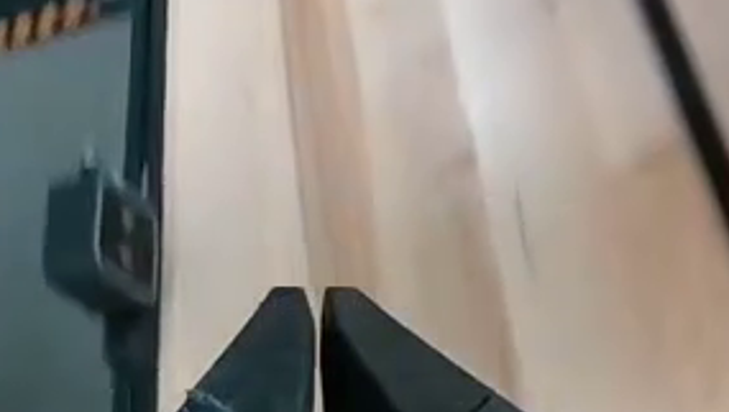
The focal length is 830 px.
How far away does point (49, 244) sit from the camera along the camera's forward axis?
31.9 cm

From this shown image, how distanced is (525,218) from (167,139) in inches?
6.90

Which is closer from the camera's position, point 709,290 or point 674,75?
point 709,290

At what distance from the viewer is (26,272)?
1.43m

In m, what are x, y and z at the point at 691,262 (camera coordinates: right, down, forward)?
(0.113, 0.020, 0.310)

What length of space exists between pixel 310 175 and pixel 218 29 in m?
0.11

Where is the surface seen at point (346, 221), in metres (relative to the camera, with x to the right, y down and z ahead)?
(-0.009, 0.006, 0.353)

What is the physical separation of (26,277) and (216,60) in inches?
45.60

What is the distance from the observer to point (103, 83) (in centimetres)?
161.2

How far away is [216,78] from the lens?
1.348 ft

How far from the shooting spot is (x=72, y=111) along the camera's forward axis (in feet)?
5.24

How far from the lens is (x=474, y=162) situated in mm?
352

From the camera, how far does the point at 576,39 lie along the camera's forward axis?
0.37 meters

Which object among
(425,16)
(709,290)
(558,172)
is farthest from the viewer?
(425,16)

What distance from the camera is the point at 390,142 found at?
1.203ft

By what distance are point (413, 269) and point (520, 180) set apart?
0.183 ft

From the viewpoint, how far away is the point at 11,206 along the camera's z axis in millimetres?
1520

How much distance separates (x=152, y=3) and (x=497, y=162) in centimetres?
22.0

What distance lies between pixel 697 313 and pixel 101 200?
0.22 meters

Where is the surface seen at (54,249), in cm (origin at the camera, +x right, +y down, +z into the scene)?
(-12.3, 1.7, 31.8)

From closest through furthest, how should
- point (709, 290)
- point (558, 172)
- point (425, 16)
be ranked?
point (709, 290)
point (558, 172)
point (425, 16)

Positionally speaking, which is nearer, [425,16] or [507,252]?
[507,252]
